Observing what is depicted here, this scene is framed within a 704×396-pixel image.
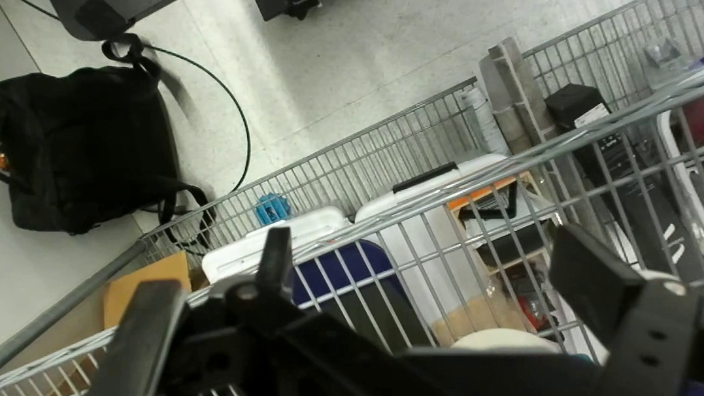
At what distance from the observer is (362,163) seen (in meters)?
1.061

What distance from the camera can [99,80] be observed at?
2.846 feet

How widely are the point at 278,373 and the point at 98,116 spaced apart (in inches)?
34.70

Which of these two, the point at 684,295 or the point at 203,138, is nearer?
the point at 684,295

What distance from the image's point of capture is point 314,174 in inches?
43.22

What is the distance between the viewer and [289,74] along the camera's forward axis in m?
1.081

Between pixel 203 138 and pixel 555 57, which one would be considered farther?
pixel 203 138

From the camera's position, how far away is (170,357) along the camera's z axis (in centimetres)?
9.6

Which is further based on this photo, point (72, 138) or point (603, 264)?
point (72, 138)

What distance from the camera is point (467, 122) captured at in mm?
968

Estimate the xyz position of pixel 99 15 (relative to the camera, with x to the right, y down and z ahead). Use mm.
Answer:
(-182, -132, 340)

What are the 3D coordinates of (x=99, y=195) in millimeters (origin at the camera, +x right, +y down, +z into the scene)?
(-453, -4, 849)

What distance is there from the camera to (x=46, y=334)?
2.574ft

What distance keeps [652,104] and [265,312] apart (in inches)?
14.67

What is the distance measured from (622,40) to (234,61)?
790 millimetres

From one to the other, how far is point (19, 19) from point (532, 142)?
117.4 cm

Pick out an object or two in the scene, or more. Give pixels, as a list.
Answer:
- cream bowl (499,340)

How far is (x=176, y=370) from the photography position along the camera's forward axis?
0.101m
